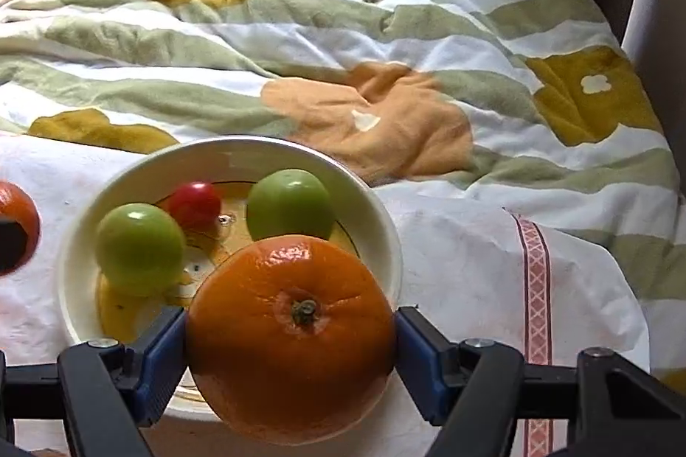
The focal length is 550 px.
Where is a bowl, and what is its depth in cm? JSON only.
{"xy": [227, 158], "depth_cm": 37.4}
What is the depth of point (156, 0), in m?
0.939
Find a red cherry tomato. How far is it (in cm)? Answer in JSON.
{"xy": [195, 204], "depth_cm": 34.1}
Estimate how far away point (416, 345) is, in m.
0.110
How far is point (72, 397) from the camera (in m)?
0.076
